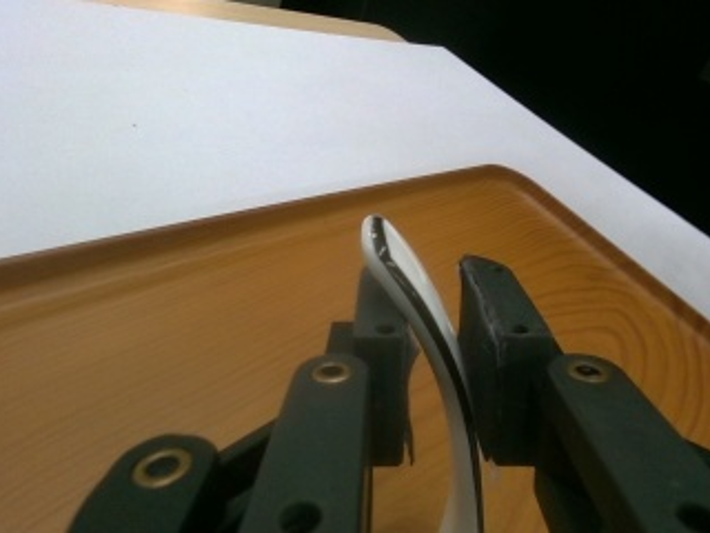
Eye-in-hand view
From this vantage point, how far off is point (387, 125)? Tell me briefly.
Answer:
Point (387, 125) appears at a camera distance of 14.7 in.
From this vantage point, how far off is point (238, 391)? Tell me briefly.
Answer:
Point (238, 391) appears at a camera distance of 6.4 in.
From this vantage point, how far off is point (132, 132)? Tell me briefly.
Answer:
Point (132, 132) appears at a camera distance of 10.0 in.
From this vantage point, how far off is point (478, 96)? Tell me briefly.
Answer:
Point (478, 96) appears at a camera distance of 20.7 in.
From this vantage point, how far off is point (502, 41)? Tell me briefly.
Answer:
Point (502, 41) appears at a camera distance of 48.8 in.
